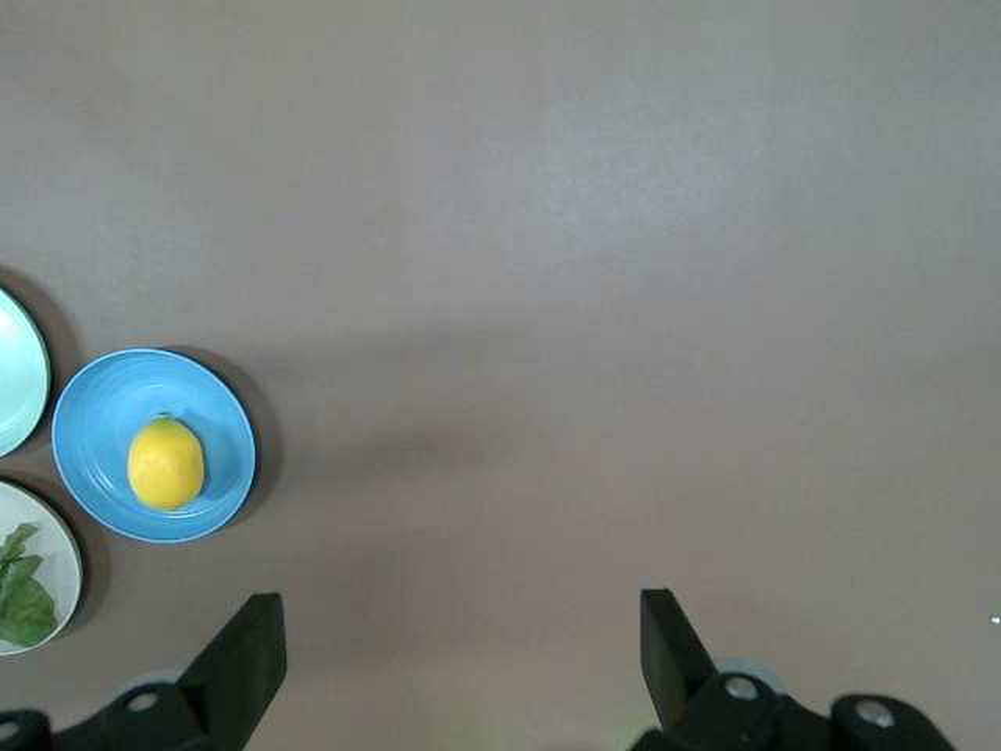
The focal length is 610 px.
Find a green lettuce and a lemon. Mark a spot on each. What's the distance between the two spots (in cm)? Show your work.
Green lettuce: pixel (25, 603), depth ≈ 62.2 cm
Lemon: pixel (165, 452), depth ≈ 55.8 cm
Difference across the image ≈ 24.4 cm
Depth difference = 62.2 - 55.8 = 6.4 cm
Straight-line distance = √(difference across the image² + depth difference²) = √(24.4² + 6.4²) = 25.2 cm
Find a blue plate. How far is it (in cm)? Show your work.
Location: (127, 387)
Opposite edges: (53, 445), (254, 445)
Apparent size = 254 - 53 = 201 px
True size ≈ 20.2 cm
Distance from the camera = focal length · true size / apparent size = 610 · 20.2 / 201 = 61.3 cm
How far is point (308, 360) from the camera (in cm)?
59.4
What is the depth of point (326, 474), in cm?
61.9
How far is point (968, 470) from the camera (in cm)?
60.2
